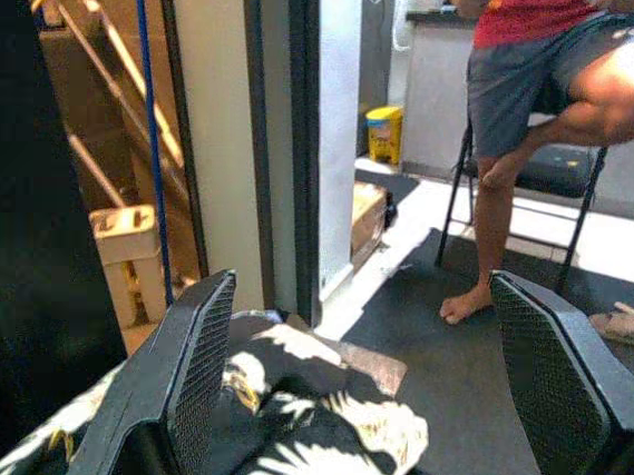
(1) From the camera's point of view, is the surface at (52,250) or the leaf-print shirt seen at (296,441) farther away?
Solution: surface at (52,250)
(2) What's the depth of the surface at (484,16) in this frame? Answer in cm. Just the number.
Solution: 108
(3) Depth to the surface at (333,302), please. Answer in cm. Just the number.
Solution: 129
(4) Estimate, in the real 3D scene, the distance from the surface at (333,302) to the leaf-print shirt seen at (296,441). Answer in cm. Just the number.
Solution: 103
(5) Is the surface at (299,241) in front of the surface at (119,395), as seen from the camera?
Solution: no
(6) Work out how far the surface at (97,60) is from the camera's viewpoint. Answer in cm. Just the number.
Solution: 120
(7) How far is the surface at (97,60) to the surface at (484,16)? Answer in cm. Just the number.
Solution: 101
(8) From the camera, how far is the surface at (42,61)? Answer in cm. Just the number.
Solution: 29
